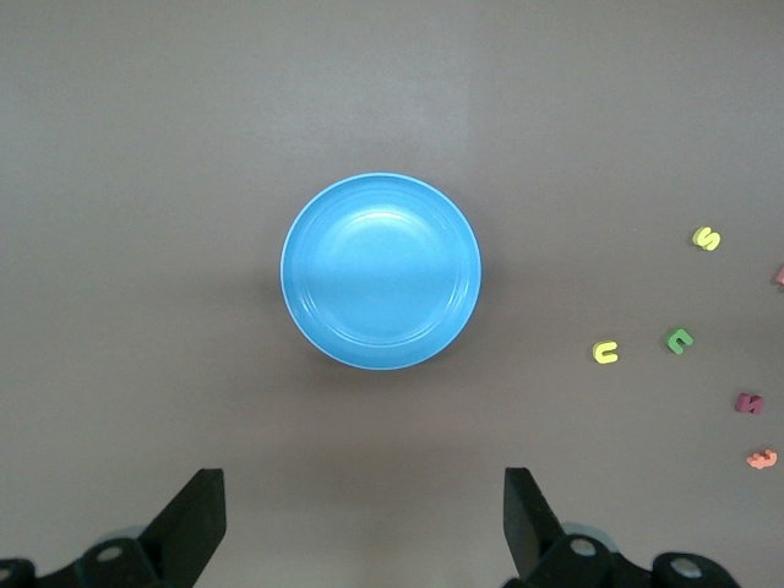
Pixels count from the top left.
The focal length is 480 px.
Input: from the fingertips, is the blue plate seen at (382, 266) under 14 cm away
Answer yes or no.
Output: No.
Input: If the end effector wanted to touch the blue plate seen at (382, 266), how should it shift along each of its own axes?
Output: 0.3 cm left, then 6.7 cm up, then 32.4 cm forward.
